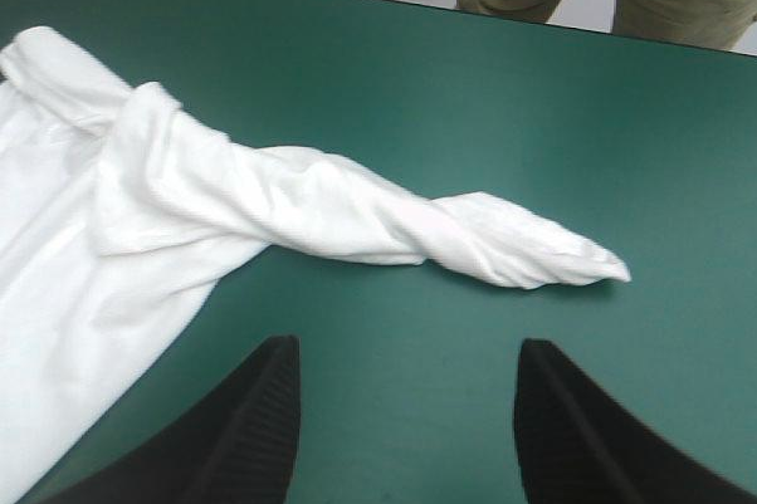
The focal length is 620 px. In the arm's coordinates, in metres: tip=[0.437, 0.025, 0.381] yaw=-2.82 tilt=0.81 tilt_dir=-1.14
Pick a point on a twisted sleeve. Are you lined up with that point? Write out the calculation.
Twisted sleeve: at (503, 241)
Spot straight below the gripper: (452, 473)
Offset right in the image ≈ 0.039 m
Offset up in the image ≈ 0.146 m
Image right, in the arm's axes = (cos(yaw), sin(yaw)) = (cos(-2.82), sin(-2.82)) = (-0.949, -0.316)
Image up, in the arm's axes = (-sin(yaw), cos(yaw)) = (0.316, -0.949)
Move = offset right * image right + offset up * image up = 0.039 * (-0.949, -0.316) + 0.146 * (0.316, -0.949) = (0.009, -0.151) m
Goal = tip + move = (0.437, 0.025) + (0.009, -0.151) = (0.446, -0.126) m
Length of the move = sqrt(0.009^2 + (-0.151)^2) = 0.151 m
Lined up (within 0.02 m)? 0.151 >= 0.02, so no
